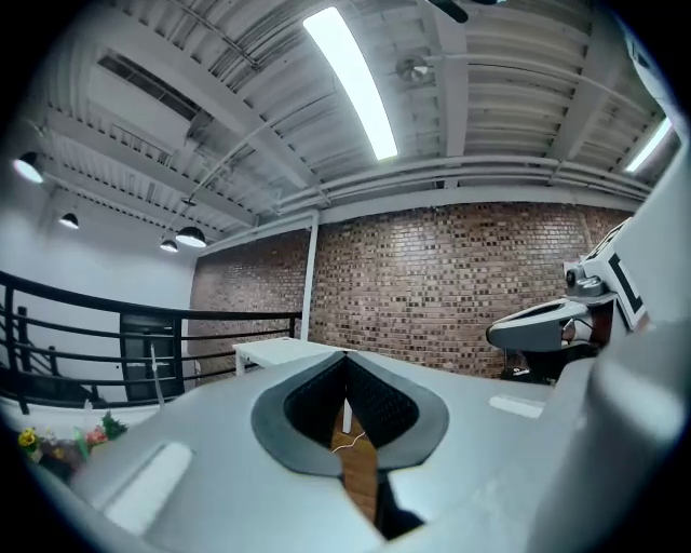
Operator: Depth to the table at <278, 349>, please.
[1] 0.66 metres [2] 1.13 metres
Robot: 2
Operator: what depth is the spot at pixel <203, 302> at
[1] 10.64 metres [2] 6.48 metres [3] 3.95 metres [4] 17.45 metres
Robot: 3
Operator: What's the z-distance of the spot at pixel <255, 317> from the camera?
[1] 1.61 metres [2] 2.85 metres
Robot: 1
Operator: What's the range from the camera to the spot at pixel <490, 277>?
[1] 6.37 metres [2] 1.44 metres [3] 0.69 metres [4] 3.03 metres
Robot: 2
Operator: Given 0.8 metres, is the spot at pixel <430, 201> nearer the camera than that?
[1] Yes [2] No
Robot: 2
Operator: Depth reading at the spot at pixel <351, 293>?
[1] 0.58 metres [2] 1.10 metres [3] 3.98 metres [4] 2.10 metres
Robot: 4
Operator: Can you tell how far the spot at pixel <479, 274> is from the camera?
[1] 3.58 metres [2] 1.50 metres [3] 0.97 metres [4] 2.32 metres
Robot: 2
